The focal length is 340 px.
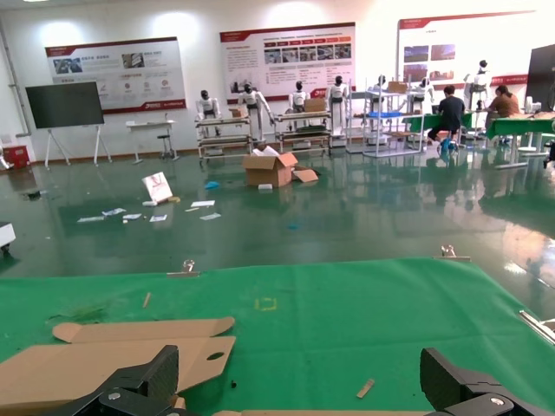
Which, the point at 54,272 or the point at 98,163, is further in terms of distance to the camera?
the point at 98,163

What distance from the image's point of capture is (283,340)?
529 mm

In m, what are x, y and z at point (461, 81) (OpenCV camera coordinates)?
(3.591, -2.530, 6.630)

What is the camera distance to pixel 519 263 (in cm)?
247.9

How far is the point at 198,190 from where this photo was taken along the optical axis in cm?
477.2

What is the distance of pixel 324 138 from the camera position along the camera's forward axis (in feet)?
22.76

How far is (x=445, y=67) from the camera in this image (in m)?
6.56

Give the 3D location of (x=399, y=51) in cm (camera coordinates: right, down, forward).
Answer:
(231.0, -306.0, 649.9)

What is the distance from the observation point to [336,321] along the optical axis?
1.848 feet

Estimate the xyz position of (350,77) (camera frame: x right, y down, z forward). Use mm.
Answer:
(1452, -2702, 6893)

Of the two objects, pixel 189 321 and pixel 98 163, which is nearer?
pixel 189 321

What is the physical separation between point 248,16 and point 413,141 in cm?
411.7

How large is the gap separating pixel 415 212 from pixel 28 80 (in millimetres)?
7377

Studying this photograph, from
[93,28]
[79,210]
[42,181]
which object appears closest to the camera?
[79,210]

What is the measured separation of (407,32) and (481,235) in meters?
5.00

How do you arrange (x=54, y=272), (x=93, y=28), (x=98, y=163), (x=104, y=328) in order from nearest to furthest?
(x=104, y=328), (x=54, y=272), (x=93, y=28), (x=98, y=163)

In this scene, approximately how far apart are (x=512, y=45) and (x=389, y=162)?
3411 mm

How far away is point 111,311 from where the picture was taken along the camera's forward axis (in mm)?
634

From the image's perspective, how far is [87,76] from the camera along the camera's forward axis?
6.54 m

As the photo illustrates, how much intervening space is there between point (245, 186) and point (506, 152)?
5.04 m

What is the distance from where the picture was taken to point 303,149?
7.31 meters

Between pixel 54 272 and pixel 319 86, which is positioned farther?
pixel 319 86

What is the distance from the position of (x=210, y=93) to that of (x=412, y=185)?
446.4 centimetres
